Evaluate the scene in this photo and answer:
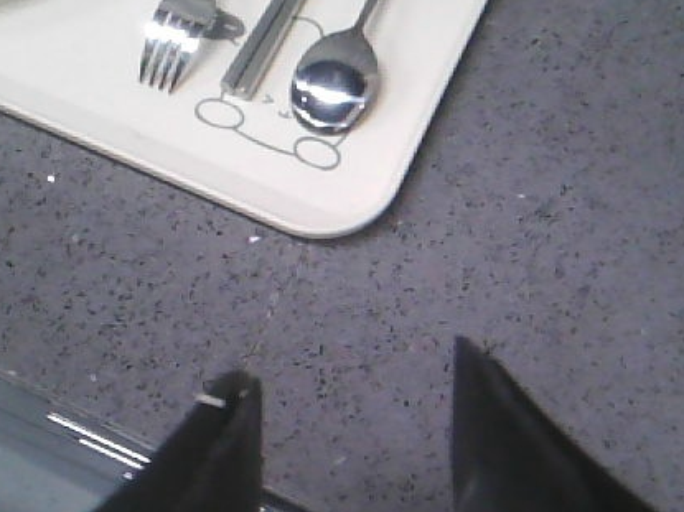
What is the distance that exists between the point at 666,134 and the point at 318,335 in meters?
0.176

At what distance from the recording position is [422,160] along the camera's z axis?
342mm

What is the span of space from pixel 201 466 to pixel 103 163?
0.886 ft

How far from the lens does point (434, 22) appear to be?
1.216ft

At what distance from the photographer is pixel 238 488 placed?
93 mm

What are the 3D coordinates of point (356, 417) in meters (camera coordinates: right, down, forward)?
(0.005, 0.058, 0.297)

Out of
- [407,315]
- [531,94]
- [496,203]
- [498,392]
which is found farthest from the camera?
[531,94]

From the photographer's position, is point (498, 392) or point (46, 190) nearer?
point (498, 392)

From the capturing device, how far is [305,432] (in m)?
0.295

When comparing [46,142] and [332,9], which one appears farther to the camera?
[332,9]

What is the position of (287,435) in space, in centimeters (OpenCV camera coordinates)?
(-1.9, 6.4, 29.4)

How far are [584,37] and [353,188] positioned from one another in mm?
136

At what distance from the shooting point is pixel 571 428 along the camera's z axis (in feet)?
0.979

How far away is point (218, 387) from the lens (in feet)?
0.342

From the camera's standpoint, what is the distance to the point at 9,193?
0.328 m

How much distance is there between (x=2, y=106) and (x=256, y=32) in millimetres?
113

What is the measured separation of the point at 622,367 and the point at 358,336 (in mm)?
99

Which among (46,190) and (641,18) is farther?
(641,18)

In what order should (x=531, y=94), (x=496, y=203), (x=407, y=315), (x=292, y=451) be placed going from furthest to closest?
1. (x=531, y=94)
2. (x=496, y=203)
3. (x=407, y=315)
4. (x=292, y=451)

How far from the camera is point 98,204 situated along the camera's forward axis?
12.90 inches

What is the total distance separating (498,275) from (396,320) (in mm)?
45

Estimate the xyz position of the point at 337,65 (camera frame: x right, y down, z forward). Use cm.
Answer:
(-0.2, -8.4, 35.3)

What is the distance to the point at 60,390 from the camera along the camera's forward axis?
297 mm
